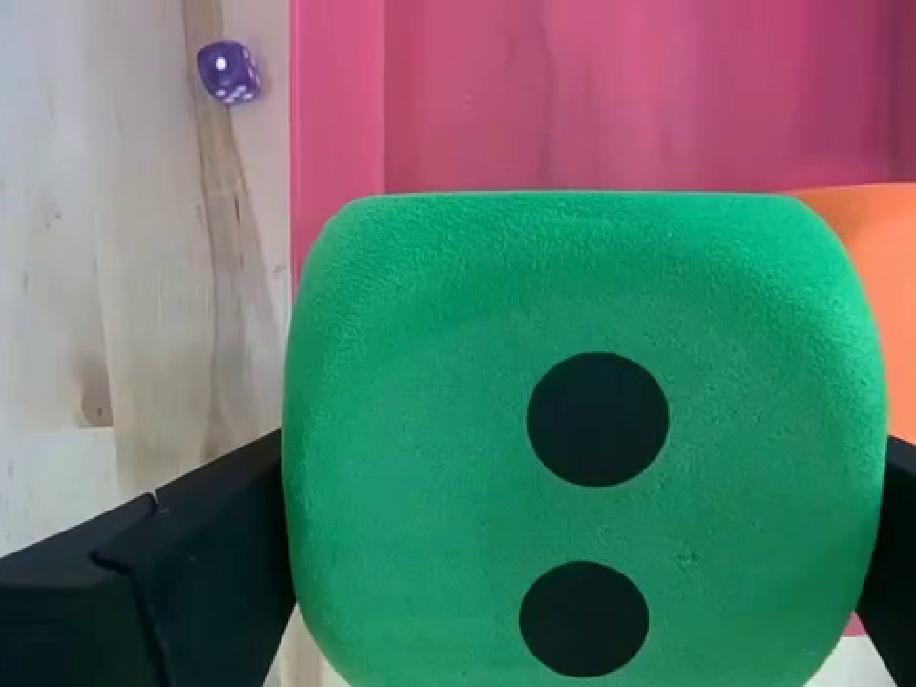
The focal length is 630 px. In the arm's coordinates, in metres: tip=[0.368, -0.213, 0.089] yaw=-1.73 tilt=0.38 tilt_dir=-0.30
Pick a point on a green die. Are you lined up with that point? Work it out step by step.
Green die: pixel (586, 399)
Spot straight below the gripper: (579, 447)
Gap right in the image ~ -0.005 m
Gap up in the image ~ 0.011 m
Image right, in the arm's axes = (cos(yaw), sin(yaw)) = (cos(-1.73), sin(-1.73)) = (-0.159, -0.987)
Image up, in the arm's axes = (-sin(yaw), cos(yaw)) = (0.987, -0.159)
Move = gap right * image right + gap up * image up = -0.005 * (-0.159, -0.987) + 0.011 * (0.987, -0.159) = (0.012, 0.003) m
New position = tip + move = (0.368, -0.213) + (0.012, 0.003) = (0.380, -0.210) m
Length of the move = sqrt(0.012**2 + 0.003**2) = 0.012 m
Lined up (within 0.02 m)? 0.012 < 0.02, so yes
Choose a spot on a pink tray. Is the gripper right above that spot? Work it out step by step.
Pink tray: pixel (464, 94)
Spot straight below the gripper: (579, 447)
Gap right in the image ~ -0.024 m
Gap up in the image ~ 0.098 m
Image right, in the arm's axes = (cos(yaw), sin(yaw)) = (cos(-1.73), sin(-1.73)) = (-0.159, -0.987)
Image up, in the arm's axes = (-sin(yaw), cos(yaw)) = (0.987, -0.159)
Move = gap right * image right + gap up * image up = -0.024 * (-0.159, -0.987) + 0.098 * (0.987, -0.159) = (0.101, 0.008) m
New position = tip + move = (0.368, -0.213) + (0.101, 0.008) = (0.469, -0.205) m
Length of the move = sqrt(0.101**2 + 0.008**2) = 0.101 m
Lined up (within 0.02 m)? 0.101 >= 0.02, so no
